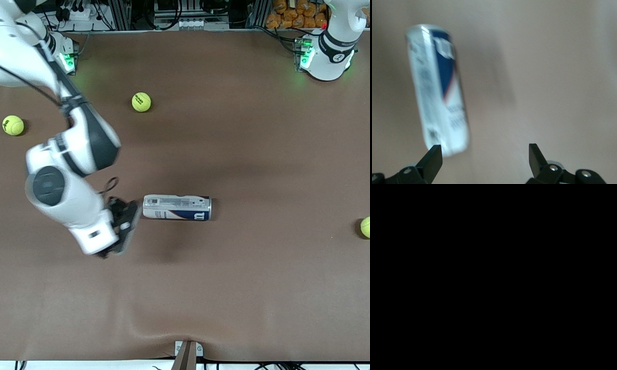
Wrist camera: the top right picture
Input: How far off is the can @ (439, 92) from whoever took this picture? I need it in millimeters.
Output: 223 mm.
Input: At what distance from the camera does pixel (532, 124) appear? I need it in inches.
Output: 12.0 in.
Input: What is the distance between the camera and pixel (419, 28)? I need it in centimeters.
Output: 21.9 cm.
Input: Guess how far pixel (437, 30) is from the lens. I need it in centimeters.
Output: 22.8 cm.
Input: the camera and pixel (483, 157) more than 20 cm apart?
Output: Yes.
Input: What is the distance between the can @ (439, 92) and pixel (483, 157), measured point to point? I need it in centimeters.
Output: 17.1 cm.
